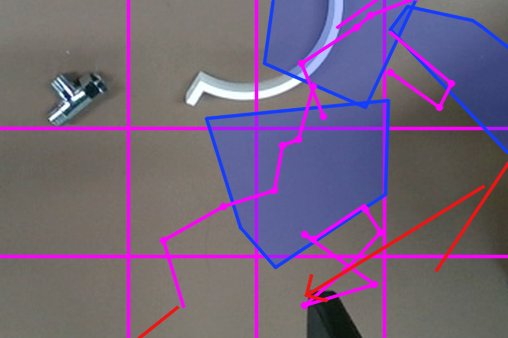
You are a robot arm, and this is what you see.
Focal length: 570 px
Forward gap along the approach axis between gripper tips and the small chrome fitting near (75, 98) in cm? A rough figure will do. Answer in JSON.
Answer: {"result_cm": 34}
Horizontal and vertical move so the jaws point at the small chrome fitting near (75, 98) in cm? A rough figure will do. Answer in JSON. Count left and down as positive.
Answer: {"left_cm": 8, "down_cm": -3}
